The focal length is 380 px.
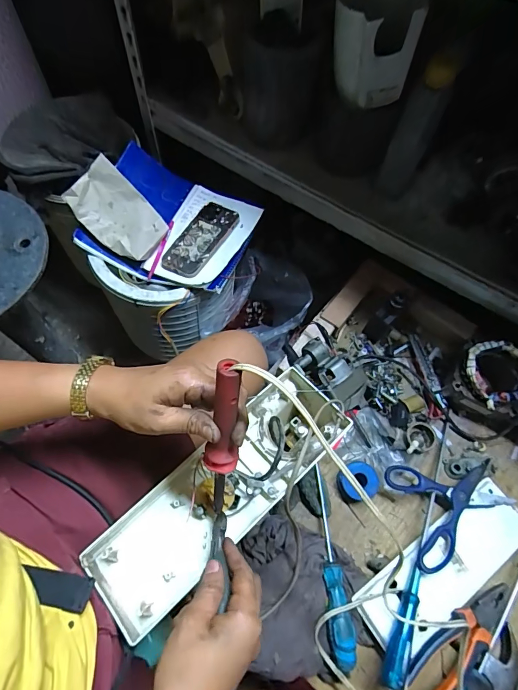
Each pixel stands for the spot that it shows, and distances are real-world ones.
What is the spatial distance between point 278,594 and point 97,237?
630mm

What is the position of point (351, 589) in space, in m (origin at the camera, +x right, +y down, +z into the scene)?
(0.120, 0.321, 0.506)

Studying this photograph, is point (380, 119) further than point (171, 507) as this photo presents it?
Yes

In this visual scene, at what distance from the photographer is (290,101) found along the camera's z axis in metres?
0.677

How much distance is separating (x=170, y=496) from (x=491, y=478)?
49.5 centimetres

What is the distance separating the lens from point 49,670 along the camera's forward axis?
0.264m

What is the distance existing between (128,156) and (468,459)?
801 mm

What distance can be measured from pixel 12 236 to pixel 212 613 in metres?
0.452

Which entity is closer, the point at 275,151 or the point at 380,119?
the point at 380,119

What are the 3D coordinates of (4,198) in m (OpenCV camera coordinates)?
(-0.328, -0.188, 0.477)

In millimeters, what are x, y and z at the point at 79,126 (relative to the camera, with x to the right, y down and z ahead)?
(-395, -480, 823)

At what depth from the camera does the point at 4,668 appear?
219 millimetres

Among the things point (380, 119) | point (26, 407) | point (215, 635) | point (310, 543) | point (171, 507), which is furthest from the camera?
point (380, 119)

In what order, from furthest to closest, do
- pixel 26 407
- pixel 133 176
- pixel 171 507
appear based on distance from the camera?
pixel 133 176 → pixel 171 507 → pixel 26 407

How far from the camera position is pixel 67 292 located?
3.452 ft

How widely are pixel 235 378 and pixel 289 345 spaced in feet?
1.277

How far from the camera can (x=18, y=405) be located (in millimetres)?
299

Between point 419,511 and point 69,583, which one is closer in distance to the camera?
point 69,583

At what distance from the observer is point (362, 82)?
22.75 inches

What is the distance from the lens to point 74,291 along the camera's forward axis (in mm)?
1056

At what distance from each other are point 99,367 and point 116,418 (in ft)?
0.163

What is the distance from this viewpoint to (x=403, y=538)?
0.555 meters

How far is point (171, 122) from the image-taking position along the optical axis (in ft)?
2.543
